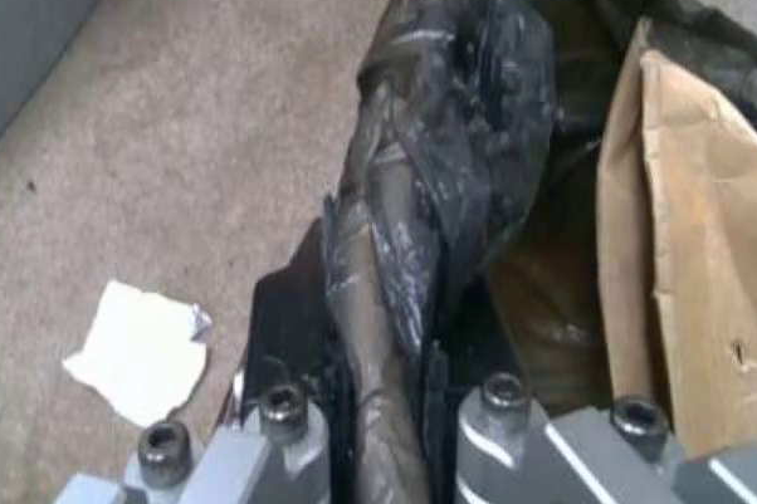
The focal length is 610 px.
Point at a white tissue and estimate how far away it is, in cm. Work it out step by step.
Pixel: (142, 360)
Edges: (92, 322), (197, 382)
Size in pixels = √((197 - 92)² + (382 - 322)²) = 121 px
True size ≈ 10.9 cm
Distance = focal length × true size / size in pixels = 610 × 10.9 / 121 = 55.0 cm
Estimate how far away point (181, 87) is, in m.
0.685
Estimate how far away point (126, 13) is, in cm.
74.3
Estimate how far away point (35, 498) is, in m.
0.489
